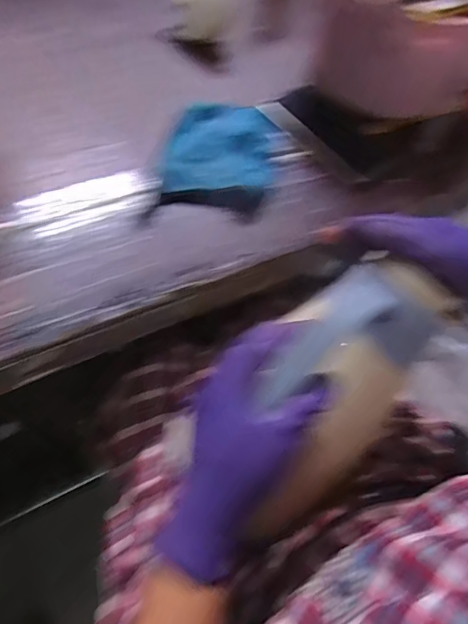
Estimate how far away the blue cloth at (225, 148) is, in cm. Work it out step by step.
Edge pixels: (163, 148), (275, 148)
Actual span ≈ 13.0 cm
Span in the image = 275 - 163 = 112 px
Focal length ≈ 440 px
Distance = focal length * actual span / span in the image = 440 * 13.0 / 112 = 51.1 cm
